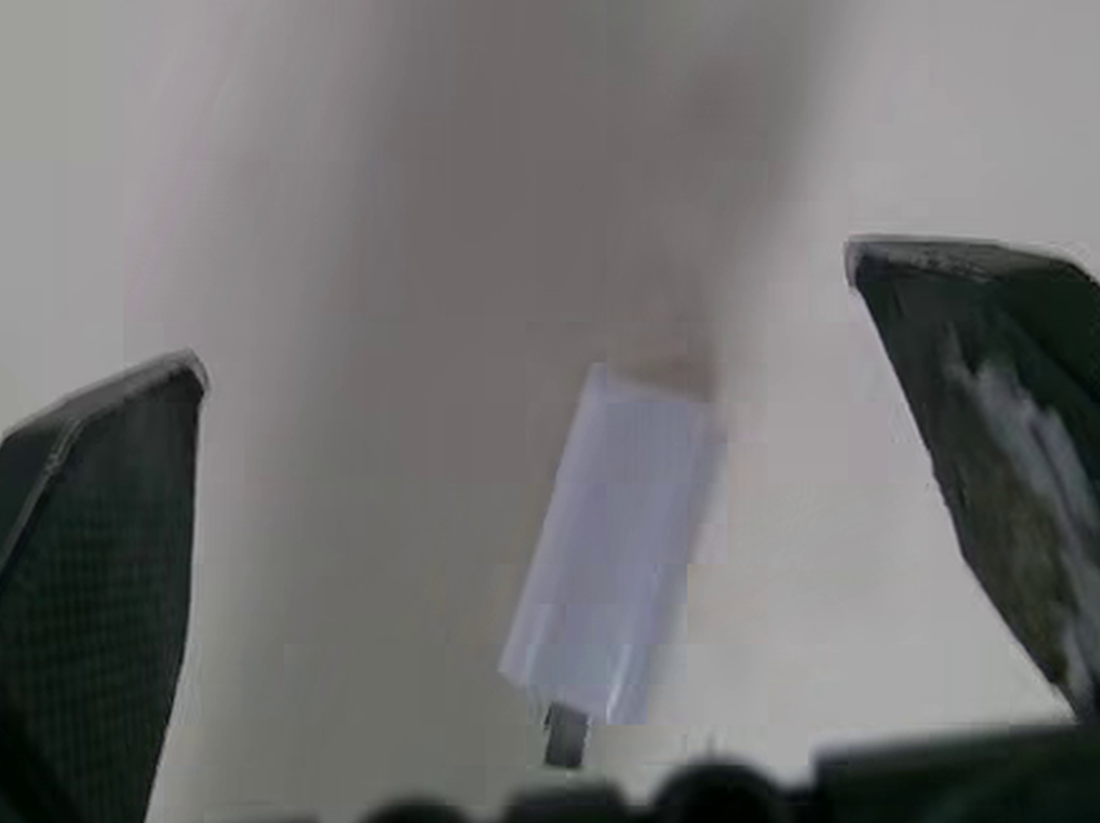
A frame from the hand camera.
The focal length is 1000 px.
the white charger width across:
2 cm
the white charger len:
6 cm
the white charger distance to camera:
15 cm
